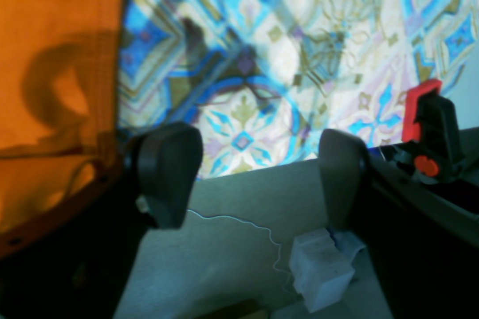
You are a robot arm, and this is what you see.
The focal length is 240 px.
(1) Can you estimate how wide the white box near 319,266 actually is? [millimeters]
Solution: 411
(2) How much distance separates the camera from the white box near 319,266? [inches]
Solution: 62.1
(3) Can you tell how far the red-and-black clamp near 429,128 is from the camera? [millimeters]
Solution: 210
